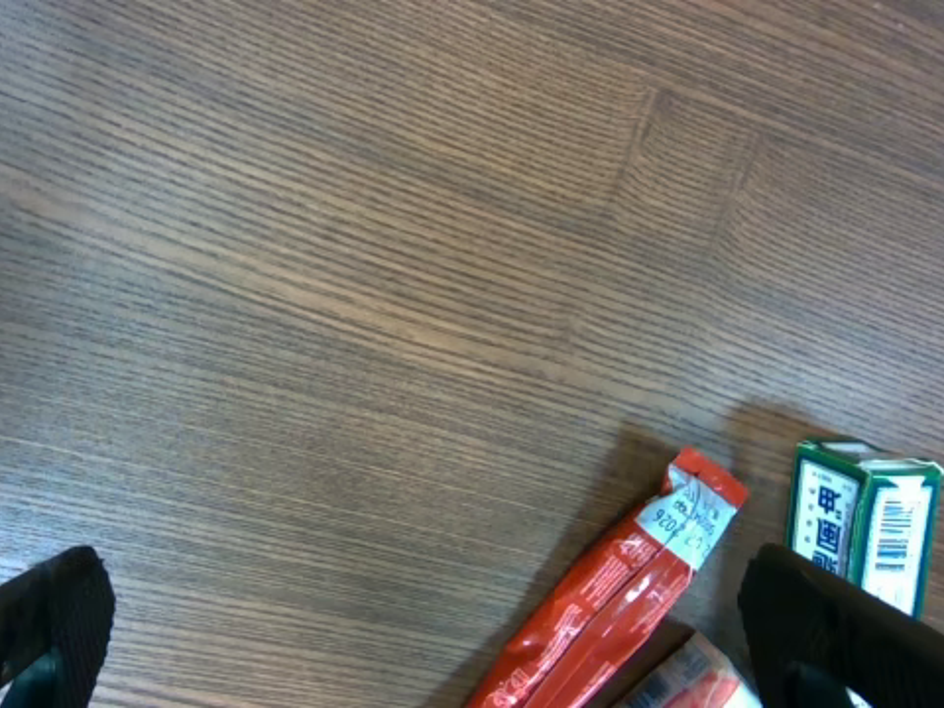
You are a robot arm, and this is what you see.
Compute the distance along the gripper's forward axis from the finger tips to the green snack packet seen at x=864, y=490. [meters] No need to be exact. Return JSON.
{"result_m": 0.08}

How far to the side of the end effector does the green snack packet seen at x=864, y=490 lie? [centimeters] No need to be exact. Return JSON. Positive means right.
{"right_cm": 13}

